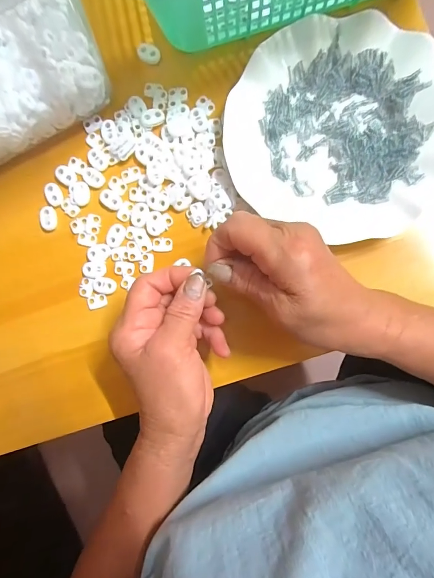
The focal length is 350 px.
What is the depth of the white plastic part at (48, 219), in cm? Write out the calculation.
Edge pixels: (48, 205), (48, 232)
Actual size ≈ 2.5 cm
Apparent size = 232 - 205 = 27 px
Depth = focal length · actual size / apparent size = 350 · 2.5 / 27 = 32.4 cm
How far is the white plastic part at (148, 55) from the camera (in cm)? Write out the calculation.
Edge pixels: (136, 53), (160, 53)
Actual size ≈ 2.2 cm
Apparent size = 160 - 136 = 24 px
Depth = focal length · actual size / apparent size = 350 · 2.2 / 24 = 32.1 cm
